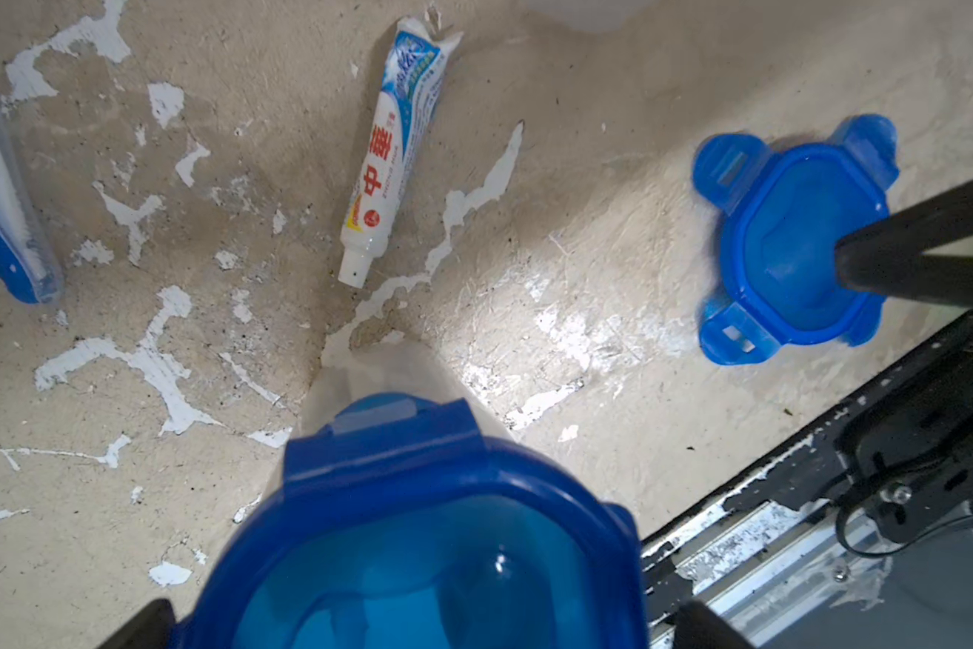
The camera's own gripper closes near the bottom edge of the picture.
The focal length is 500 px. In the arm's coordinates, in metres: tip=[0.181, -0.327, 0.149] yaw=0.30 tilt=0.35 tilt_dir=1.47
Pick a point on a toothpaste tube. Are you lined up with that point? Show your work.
Toothpaste tube: pixel (392, 157)
Spot straight below the gripper: (427, 632)
Gap right in the picture ≈ 0.002 m
Gap up in the picture ≈ 0.104 m
Picture right, in the arm's axes = (cos(yaw), sin(yaw)) = (cos(0.30), sin(0.30)) = (0.955, 0.296)
Picture up, in the arm's axes = (-sin(yaw), cos(yaw)) = (-0.296, 0.955)
Move = gap right × picture right + gap up × picture up = 0.002 × (0.955, 0.296) + 0.104 × (-0.296, 0.955) = (-0.029, 0.100) m
Goal = tip + move = (0.181, -0.327) + (-0.029, 0.100) = (0.152, -0.227) m
Distance to move = √((-0.029)² + 0.100²) = 0.104 m
Lined up (within 0.02 m)? 0.104 ≥ 0.02, so no
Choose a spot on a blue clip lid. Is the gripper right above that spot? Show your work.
Blue clip lid: pixel (419, 604)
Spot straight below the gripper: (427, 632)
Gap right in the picture ≈ -0.004 m
Gap up in the picture ≈ 0.012 m
Picture right, in the arm's axes = (cos(yaw), sin(yaw)) = (cos(0.30), sin(0.30)) = (0.955, 0.296)
Picture up, in the arm's axes = (-sin(yaw), cos(yaw)) = (-0.296, 0.955)
Move = gap right × picture right + gap up × picture up = -0.004 × (0.955, 0.296) + 0.012 × (-0.296, 0.955) = (-0.007, 0.010) m
Goal = tip + move = (0.181, -0.327) + (-0.007, 0.010) = (0.174, -0.317) m
Distance to move = √((-0.007)² + 0.010²) = 0.012 m
Lined up (within 0.02 m)? 0.012 < 0.02, so yes
